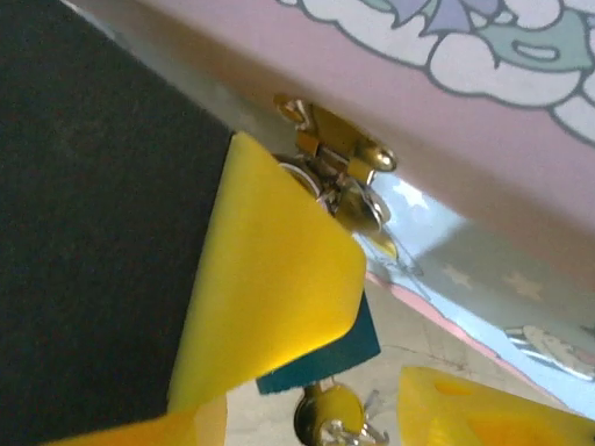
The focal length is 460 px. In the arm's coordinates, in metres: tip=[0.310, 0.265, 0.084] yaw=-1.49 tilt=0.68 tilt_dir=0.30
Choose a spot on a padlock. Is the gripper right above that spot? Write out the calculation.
Padlock: pixel (325, 367)
Going straight down, the gripper lands at: (345, 359)
Gap right in the picture ≈ 0.004 m
Gap up in the picture ≈ 0.006 m
Picture right, in the arm's axes = (cos(yaw), sin(yaw)) = (cos(-1.49), sin(-1.49)) = (0.081, -0.997)
Picture up, in the arm's axes = (-sin(yaw), cos(yaw)) = (0.997, 0.081)
Move = gap right · picture right + gap up · picture up = 0.004 · (0.081, -0.997) + 0.006 · (0.997, 0.081) = (0.006, -0.004) m
New position = tip + move = (0.310, 0.265) + (0.006, -0.004) = (0.316, 0.261) m
Distance to move = √(0.006² + (-0.004)²) = 0.007 m
Lined up (within 0.02 m)? 0.007 < 0.02, so yes
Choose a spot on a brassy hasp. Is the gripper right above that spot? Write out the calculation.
Brassy hasp: pixel (337, 155)
Going straight down, the gripper lands at: (345, 359)
Gap right in the picture ≈ 0.009 m
Gap up in the picture ≈ 0.044 m
Picture right, in the arm's axes = (cos(yaw), sin(yaw)) = (cos(-1.49), sin(-1.49)) = (0.081, -0.997)
Picture up, in the arm's axes = (-sin(yaw), cos(yaw)) = (0.997, 0.081)
Move = gap right · picture right + gap up · picture up = 0.009 · (0.081, -0.997) + 0.044 · (0.997, 0.081) = (0.045, -0.005) m
New position = tip + move = (0.310, 0.265) + (0.045, -0.005) = (0.355, 0.260) m
Distance to move = √(0.045² + (-0.005)²) = 0.045 m
Lined up (within 0.02 m)? 0.045 ≥ 0.02, so no
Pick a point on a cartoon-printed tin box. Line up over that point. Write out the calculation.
Cartoon-printed tin box: pixel (482, 79)
Going straight down, the gripper lands at: (345, 359)
Gap right in the picture ≈ 0.032 m
Gap up in the picture ≈ 0.049 m
Picture right, in the arm's axes = (cos(yaw), sin(yaw)) = (cos(-1.49), sin(-1.49)) = (0.081, -0.997)
Picture up, in the arm's axes = (-sin(yaw), cos(yaw)) = (0.997, 0.081)
Move = gap right · picture right + gap up · picture up = 0.032 · (0.081, -0.997) + 0.049 · (0.997, 0.081) = (0.051, -0.028) m
New position = tip + move = (0.310, 0.265) + (0.051, -0.028) = (0.361, 0.237) m
Distance to move = √(0.051² + (-0.028)²) = 0.058 m
Already lined up (within 0.02 m)? 0.058 ≥ 0.02, so no
